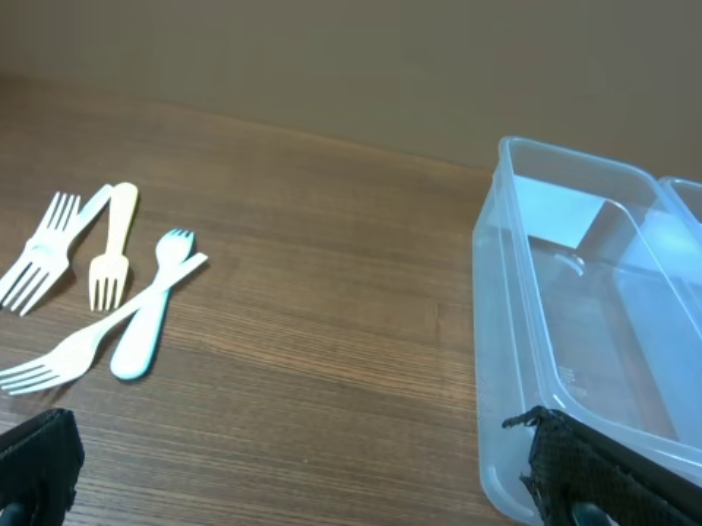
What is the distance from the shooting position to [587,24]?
517mm

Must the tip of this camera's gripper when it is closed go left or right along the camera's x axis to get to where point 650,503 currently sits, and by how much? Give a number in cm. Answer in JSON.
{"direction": "right", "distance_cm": 5.0}

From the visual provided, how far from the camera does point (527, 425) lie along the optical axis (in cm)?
21.8

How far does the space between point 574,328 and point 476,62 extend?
318 mm

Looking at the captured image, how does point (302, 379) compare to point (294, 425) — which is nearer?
point (294, 425)

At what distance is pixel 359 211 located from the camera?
1.569 feet

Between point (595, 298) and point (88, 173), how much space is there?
48.3 centimetres

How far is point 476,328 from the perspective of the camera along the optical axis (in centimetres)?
36.9

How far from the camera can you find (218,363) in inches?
11.60

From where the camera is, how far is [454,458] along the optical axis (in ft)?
0.922

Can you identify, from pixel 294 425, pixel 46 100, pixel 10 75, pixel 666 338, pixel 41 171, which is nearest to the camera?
pixel 294 425

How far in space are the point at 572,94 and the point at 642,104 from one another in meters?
0.078

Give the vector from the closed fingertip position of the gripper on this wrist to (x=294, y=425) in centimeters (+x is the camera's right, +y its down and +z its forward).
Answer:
(-2.3, 6.0, 17.8)

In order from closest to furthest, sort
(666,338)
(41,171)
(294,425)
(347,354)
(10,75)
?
1. (294,425)
2. (347,354)
3. (666,338)
4. (41,171)
5. (10,75)

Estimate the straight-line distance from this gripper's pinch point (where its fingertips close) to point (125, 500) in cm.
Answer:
17.9

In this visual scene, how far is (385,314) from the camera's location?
1.199ft

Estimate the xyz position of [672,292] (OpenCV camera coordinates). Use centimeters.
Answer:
(23.3, 2.2, 36.6)

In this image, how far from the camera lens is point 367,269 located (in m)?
0.405

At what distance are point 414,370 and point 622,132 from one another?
0.439 metres

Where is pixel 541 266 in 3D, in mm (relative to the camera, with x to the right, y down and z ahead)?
(178, 4, 464)

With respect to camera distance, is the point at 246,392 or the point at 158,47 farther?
the point at 158,47

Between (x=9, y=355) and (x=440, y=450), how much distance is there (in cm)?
26.2

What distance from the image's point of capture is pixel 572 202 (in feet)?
1.502

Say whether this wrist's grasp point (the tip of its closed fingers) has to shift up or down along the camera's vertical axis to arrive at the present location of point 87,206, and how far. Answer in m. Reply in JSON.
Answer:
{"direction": "up", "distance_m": 0.082}

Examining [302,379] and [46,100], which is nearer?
[302,379]

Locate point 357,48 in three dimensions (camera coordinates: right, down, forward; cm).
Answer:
(0.6, -24.6, 54.7)

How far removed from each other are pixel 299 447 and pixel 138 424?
90mm
